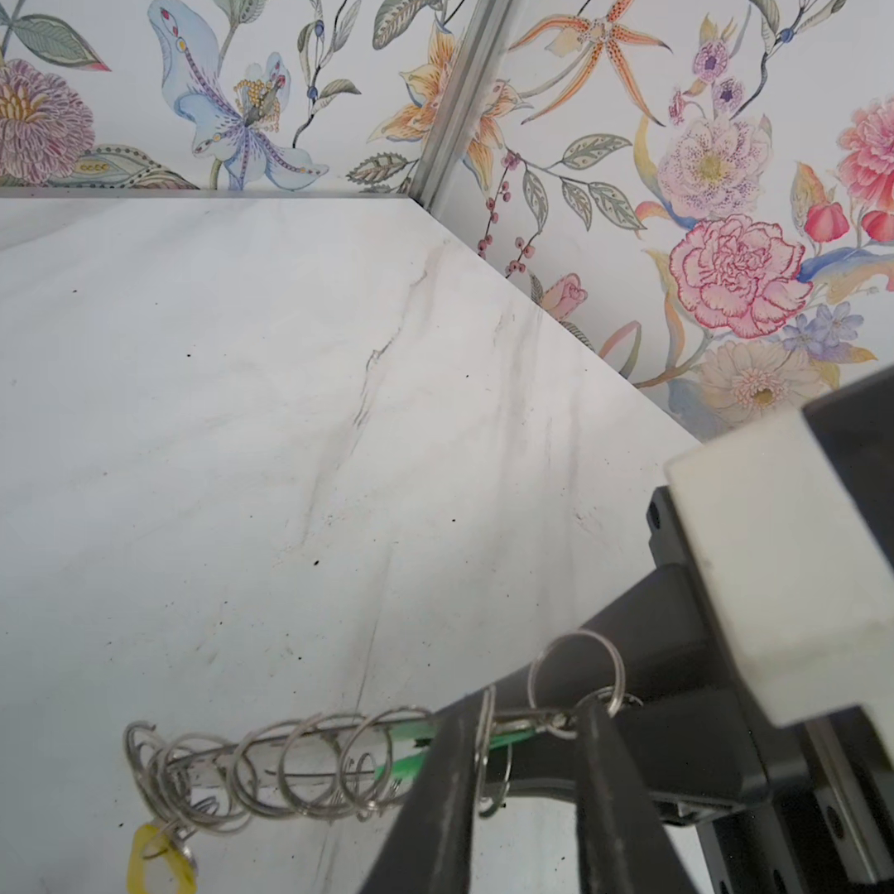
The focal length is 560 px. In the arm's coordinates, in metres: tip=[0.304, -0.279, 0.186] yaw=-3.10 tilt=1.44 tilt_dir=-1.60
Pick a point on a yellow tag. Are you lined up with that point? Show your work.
Yellow tag: pixel (160, 878)
Where the gripper would land if lowered vertically: (521, 741)
Gap right in the image ≈ -0.048 m
Gap up in the image ≈ 0.026 m (measured parallel to the ground, though from here the point appears below the landing spot)
Image right, in the arm's axes = (cos(yaw), sin(yaw)) = (cos(-3.10), sin(-3.10)) = (-0.999, -0.042)
Image up, in the arm's axes = (-sin(yaw), cos(yaw)) = (0.042, -0.999)
Move = gap right × image right + gap up × image up = -0.048 × (-0.999, -0.042) + 0.026 × (0.042, -0.999) = (0.049, -0.024) m
New position = tip + move = (0.304, -0.279) + (0.049, -0.024) = (0.353, -0.303) m
Distance to move = √(0.049² + (-0.024)²) = 0.055 m
Lined up (within 0.02 m)? 0.055 ≥ 0.02, so no
